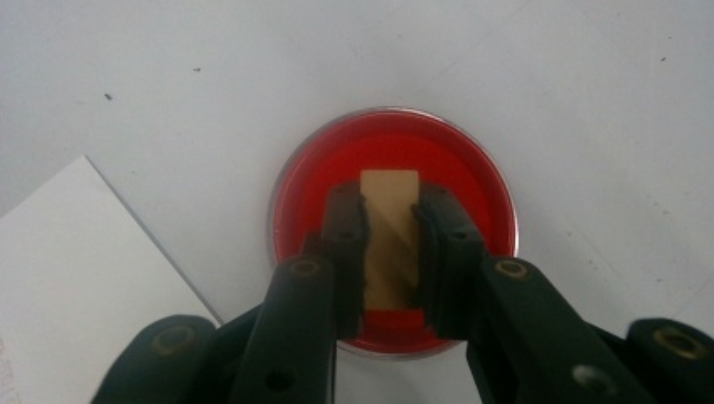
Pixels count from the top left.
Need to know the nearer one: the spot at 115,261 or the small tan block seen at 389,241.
The small tan block seen at 389,241, I think.

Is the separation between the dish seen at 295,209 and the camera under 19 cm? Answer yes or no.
Yes.

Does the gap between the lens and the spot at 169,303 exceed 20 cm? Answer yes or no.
No.

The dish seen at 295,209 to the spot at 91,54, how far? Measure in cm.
About 9.8 cm.

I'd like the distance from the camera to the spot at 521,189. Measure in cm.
It's about 13.3 cm away.

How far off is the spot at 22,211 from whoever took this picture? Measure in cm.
Looks like 12.3 cm.

